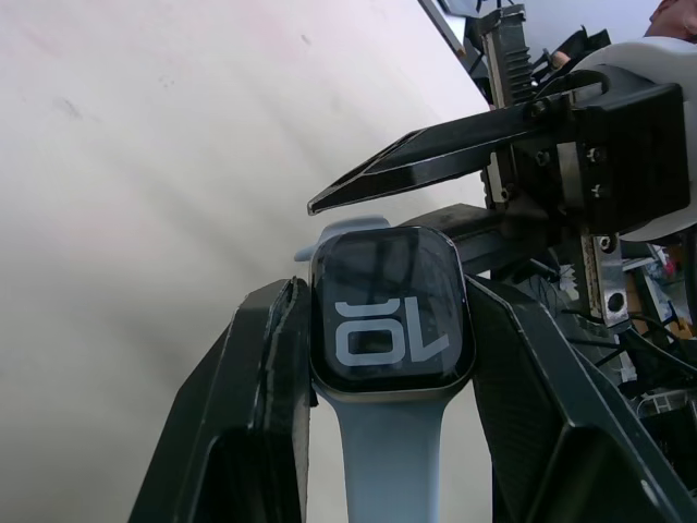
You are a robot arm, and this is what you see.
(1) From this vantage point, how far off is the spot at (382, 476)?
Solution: 9.0 centimeters
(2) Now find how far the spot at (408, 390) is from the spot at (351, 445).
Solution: 1.9 centimeters
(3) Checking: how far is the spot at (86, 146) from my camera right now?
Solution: 17.9 centimeters
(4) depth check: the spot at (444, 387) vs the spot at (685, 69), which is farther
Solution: The spot at (685, 69)
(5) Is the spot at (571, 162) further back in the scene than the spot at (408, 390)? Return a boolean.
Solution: True
